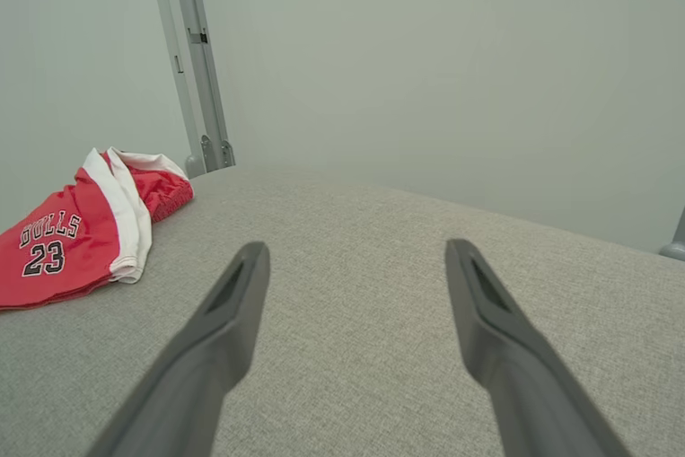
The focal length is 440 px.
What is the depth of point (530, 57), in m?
0.639
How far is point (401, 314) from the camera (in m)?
0.320
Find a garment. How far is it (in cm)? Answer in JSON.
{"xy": [75, 248], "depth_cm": 40.5}
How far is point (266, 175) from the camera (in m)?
0.597
